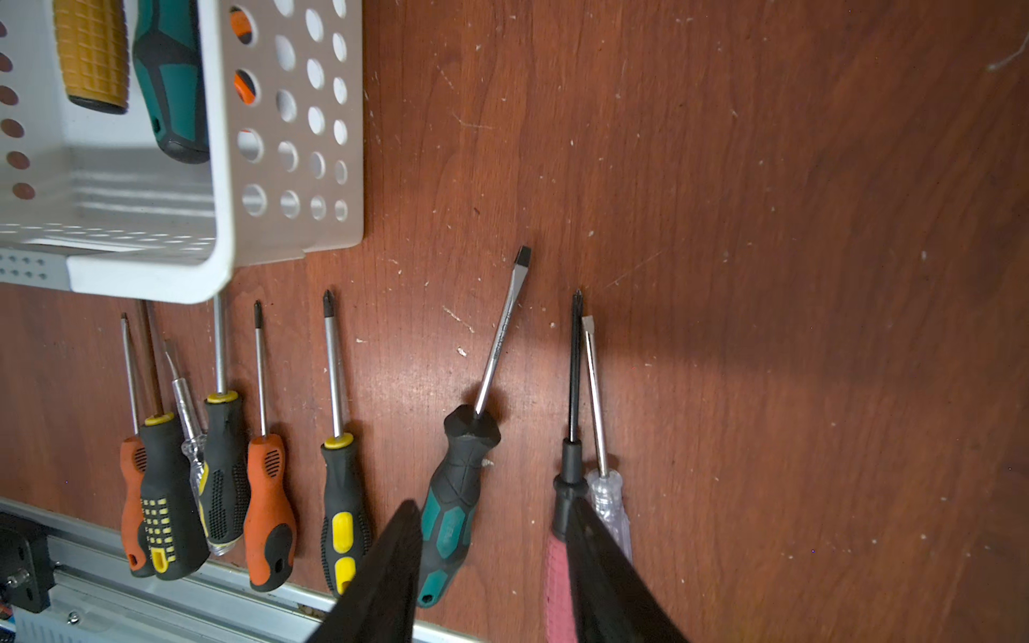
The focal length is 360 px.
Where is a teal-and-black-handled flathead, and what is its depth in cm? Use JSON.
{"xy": [453, 501], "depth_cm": 16.6}
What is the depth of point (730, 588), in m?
0.170
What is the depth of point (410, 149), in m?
0.169
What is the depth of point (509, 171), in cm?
16.1
